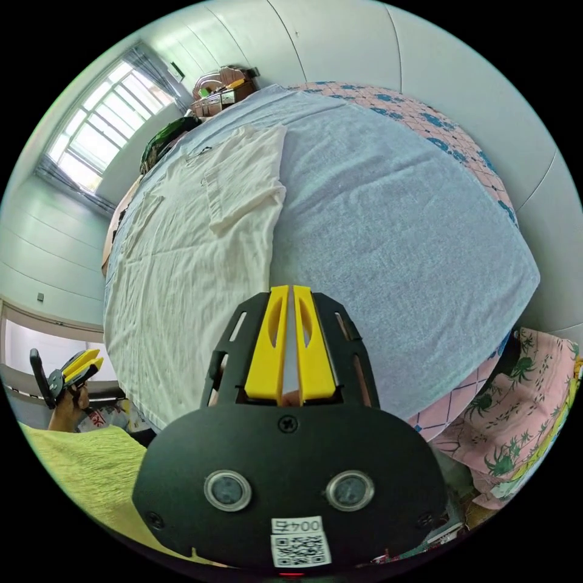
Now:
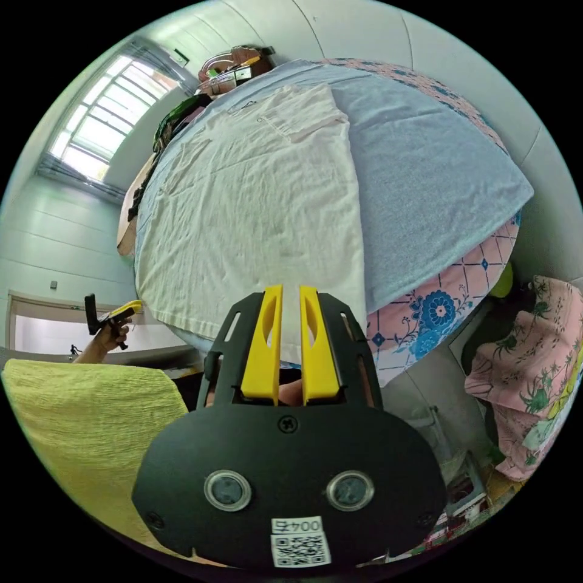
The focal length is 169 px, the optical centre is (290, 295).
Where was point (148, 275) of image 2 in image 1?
[112, 342]
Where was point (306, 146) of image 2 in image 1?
[223, 248]
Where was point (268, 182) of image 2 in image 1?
[186, 297]
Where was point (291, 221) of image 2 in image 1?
[200, 360]
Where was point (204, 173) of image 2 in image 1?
[148, 250]
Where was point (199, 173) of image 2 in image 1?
[146, 246]
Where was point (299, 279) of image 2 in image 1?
hidden
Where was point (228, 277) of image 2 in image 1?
[161, 387]
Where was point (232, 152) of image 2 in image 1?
[170, 229]
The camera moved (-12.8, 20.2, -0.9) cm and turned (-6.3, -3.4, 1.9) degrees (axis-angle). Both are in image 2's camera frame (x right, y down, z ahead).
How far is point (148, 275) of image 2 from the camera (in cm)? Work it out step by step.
Same point in image 1: (112, 342)
Lens distortion: too large to triangulate
Depth by eye ≈ 43.2 cm
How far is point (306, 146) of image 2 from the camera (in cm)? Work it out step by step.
Same point in image 1: (223, 248)
Lens distortion: too large to triangulate
Depth by eye ≈ 26.8 cm
